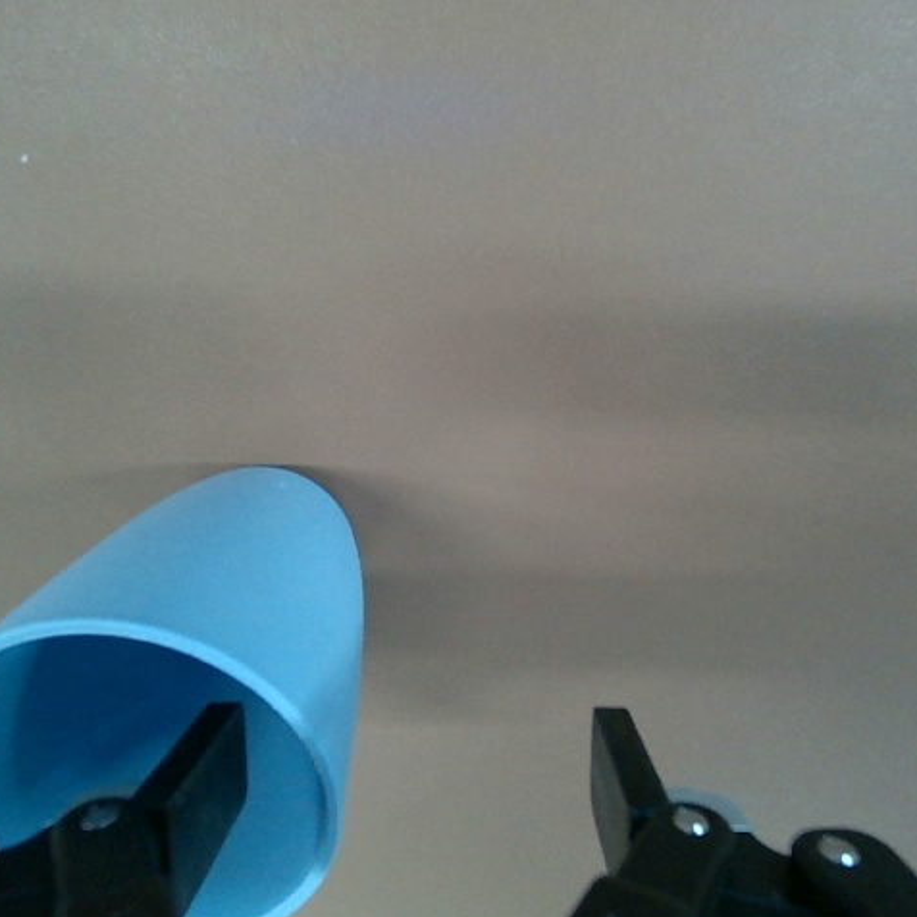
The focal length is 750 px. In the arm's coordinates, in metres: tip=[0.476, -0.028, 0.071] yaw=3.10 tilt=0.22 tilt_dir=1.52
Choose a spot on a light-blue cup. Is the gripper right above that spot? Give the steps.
Light-blue cup: at (222, 596)
Where the gripper would land: (436, 574)
Error right in the picture ≈ -0.036 m
Error up in the picture ≈ 0.041 m (measured parallel to the ground, though from here the point appears below the landing spot)
Picture right, in the arm's axes = (cos(yaw), sin(yaw)) = (cos(3.10), sin(3.10)) = (-0.999, 0.042)
Picture up, in the arm's axes = (-sin(yaw), cos(yaw)) = (-0.042, -0.999)
Move = error right × picture right + error up × picture up = -0.036 × (-0.999, 0.042) + 0.041 × (-0.042, -0.999) = (0.034, -0.042) m
New position = tip + move = (0.476, -0.028) + (0.034, -0.042) = (0.510, -0.070) m
Distance to move = √(0.034² + (-0.042)²) = 0.054 m
Lined up (within 0.02 m)? 0.054 ≥ 0.02, so no
